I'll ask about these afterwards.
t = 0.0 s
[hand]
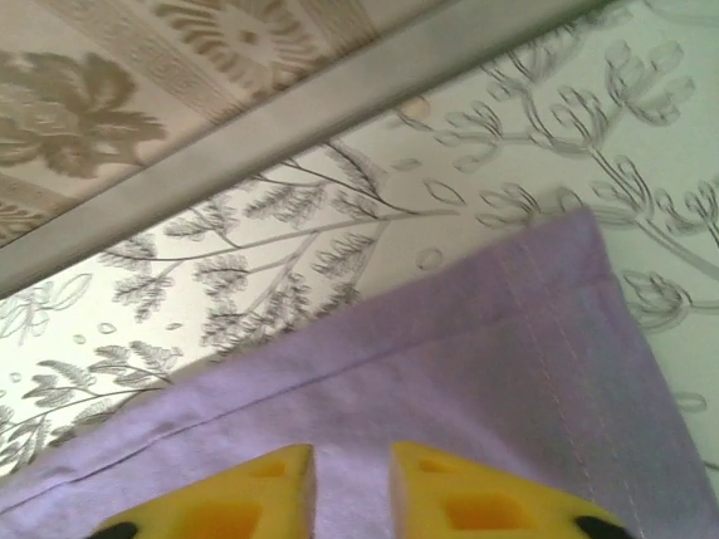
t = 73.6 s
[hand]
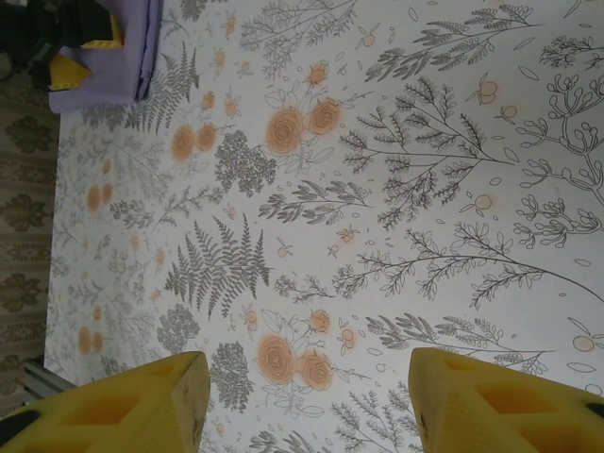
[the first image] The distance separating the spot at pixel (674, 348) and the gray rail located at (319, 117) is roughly 4.3in.
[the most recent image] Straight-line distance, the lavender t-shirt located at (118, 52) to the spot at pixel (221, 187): 10.9in.
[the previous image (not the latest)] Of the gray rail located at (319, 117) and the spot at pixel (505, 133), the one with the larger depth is the gray rail located at (319, 117).
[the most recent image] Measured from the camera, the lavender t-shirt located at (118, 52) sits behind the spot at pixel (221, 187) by 4.6in.
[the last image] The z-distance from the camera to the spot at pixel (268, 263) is 12.6in.
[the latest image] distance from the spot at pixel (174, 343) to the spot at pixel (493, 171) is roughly 13.6in
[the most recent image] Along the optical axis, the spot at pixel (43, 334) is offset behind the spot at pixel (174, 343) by 11.0in.
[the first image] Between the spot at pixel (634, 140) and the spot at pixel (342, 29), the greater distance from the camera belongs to the spot at pixel (342, 29).
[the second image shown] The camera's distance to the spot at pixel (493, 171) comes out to 8.6in.
